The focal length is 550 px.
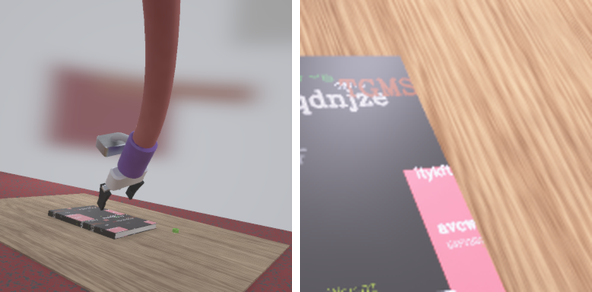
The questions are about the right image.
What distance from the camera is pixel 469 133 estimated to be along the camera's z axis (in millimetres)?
234

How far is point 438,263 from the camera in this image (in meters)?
0.17

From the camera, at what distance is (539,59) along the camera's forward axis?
11.27 inches

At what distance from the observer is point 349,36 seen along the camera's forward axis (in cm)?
23.9

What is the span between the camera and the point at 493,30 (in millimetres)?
286

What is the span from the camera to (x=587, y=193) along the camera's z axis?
9.51 inches

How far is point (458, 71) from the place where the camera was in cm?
25.6

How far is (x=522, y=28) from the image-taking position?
0.30 m
